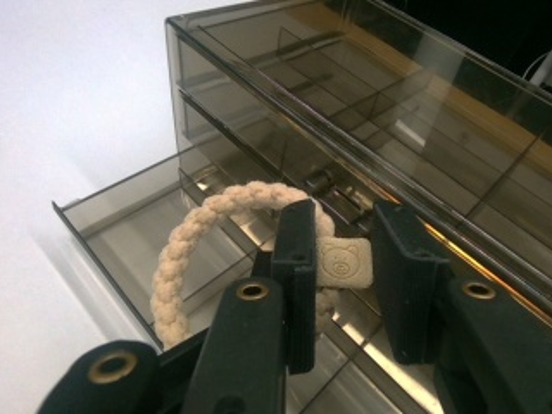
Is the point at (287, 100) at less than 11 inches from the camera? Write 1 for yes and 0 for no. 1
Estimate the distance from the camera to the point at (390, 69). [inches] about 9.2 inches
What's the distance from my viewpoint to the point at (247, 140)? [inches] about 6.8 inches
